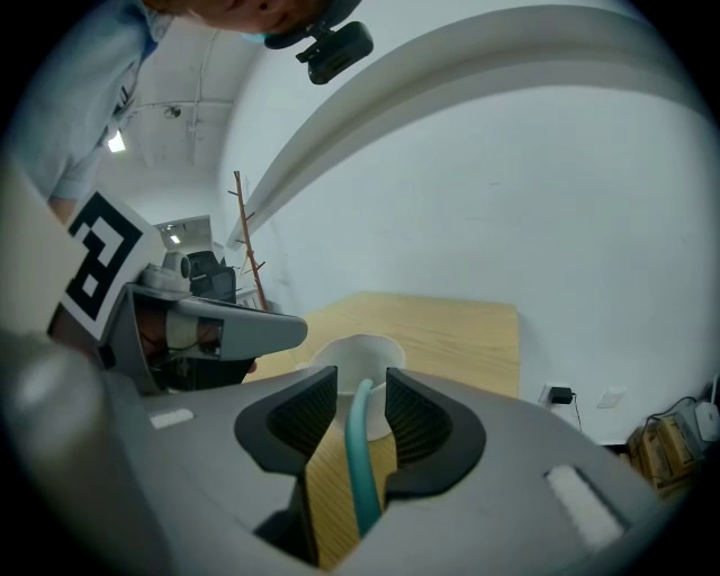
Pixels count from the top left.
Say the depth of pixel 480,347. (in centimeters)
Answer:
25.9 centimeters
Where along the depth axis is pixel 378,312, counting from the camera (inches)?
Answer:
19.8 inches
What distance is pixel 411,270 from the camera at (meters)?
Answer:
0.568 meters
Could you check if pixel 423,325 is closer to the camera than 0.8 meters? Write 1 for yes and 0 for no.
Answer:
1
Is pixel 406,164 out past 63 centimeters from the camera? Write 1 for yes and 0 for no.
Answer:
0
